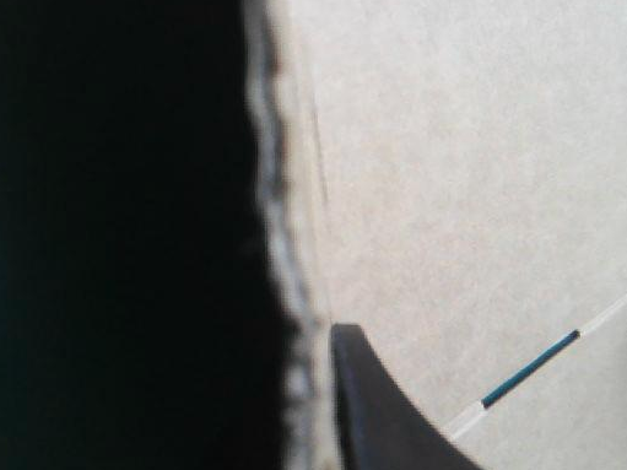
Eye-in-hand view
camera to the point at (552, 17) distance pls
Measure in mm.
209 mm

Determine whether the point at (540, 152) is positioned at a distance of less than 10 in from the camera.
Yes

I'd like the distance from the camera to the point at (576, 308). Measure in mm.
237 mm

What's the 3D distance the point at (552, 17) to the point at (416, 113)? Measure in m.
0.072 m

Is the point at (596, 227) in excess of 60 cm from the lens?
No

